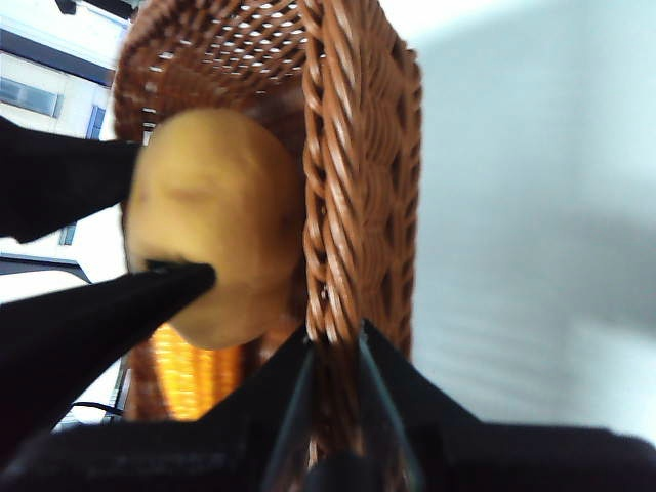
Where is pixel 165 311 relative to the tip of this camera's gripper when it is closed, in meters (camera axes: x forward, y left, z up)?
(0.024, 0.055, 0.008)

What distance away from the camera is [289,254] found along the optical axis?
0.192 metres

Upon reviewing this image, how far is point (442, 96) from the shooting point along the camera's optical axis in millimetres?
306

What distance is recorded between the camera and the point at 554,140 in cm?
24.7

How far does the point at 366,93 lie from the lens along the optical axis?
0.394ft

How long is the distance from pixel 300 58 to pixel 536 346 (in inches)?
7.37

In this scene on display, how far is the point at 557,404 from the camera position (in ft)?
0.754

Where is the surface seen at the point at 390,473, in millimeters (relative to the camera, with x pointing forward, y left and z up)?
(89, -10, -44)

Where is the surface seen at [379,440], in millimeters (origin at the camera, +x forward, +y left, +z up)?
(95, -9, -40)

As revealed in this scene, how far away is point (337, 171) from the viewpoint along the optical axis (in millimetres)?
112

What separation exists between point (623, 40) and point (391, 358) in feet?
0.717

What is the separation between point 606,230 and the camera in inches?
8.77

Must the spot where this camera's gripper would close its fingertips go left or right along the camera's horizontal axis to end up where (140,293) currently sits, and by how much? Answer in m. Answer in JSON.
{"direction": "left", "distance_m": 0.060}

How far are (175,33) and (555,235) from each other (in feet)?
0.698

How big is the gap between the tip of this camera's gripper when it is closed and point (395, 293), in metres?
0.044

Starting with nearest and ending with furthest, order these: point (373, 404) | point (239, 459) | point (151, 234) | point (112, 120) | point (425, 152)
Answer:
point (239, 459) → point (373, 404) → point (151, 234) → point (112, 120) → point (425, 152)

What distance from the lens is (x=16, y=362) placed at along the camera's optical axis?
11.5cm

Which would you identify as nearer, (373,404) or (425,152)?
(373,404)

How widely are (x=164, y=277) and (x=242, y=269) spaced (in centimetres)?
3.0

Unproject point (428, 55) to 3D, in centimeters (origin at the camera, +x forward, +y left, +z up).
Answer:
(31.9, -6.4, 13.0)

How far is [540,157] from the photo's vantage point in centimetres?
25.1

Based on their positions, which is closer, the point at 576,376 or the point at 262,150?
the point at 262,150

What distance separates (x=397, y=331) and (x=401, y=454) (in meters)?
0.085

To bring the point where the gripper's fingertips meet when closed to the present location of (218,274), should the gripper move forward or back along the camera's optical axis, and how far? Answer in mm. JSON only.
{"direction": "forward", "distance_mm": 43}

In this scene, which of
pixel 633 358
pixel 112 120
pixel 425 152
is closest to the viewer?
pixel 633 358

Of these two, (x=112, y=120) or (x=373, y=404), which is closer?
(x=373, y=404)
